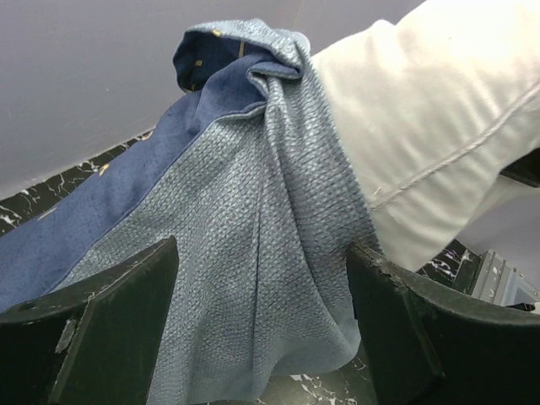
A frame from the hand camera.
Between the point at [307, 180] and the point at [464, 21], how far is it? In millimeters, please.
Approximately 96 mm.
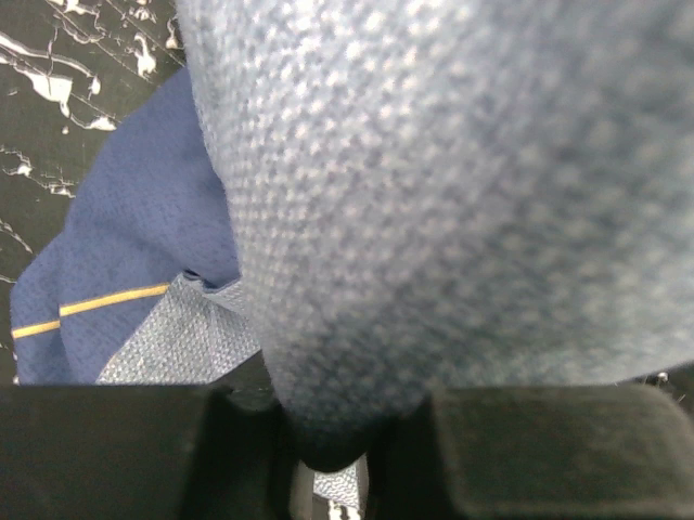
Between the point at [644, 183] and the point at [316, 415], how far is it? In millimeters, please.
Approximately 53 mm.
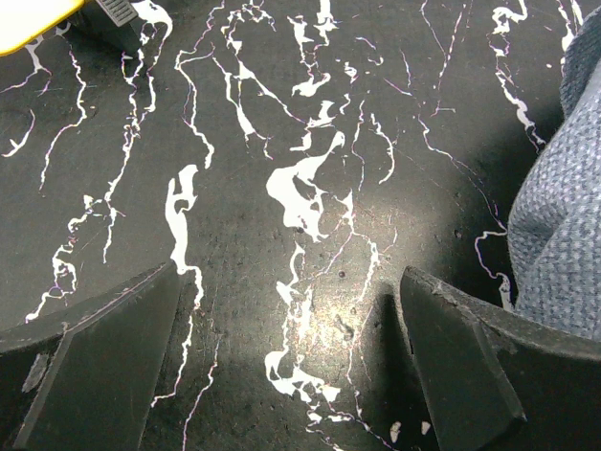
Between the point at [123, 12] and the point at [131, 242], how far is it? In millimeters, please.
Approximately 107 mm.
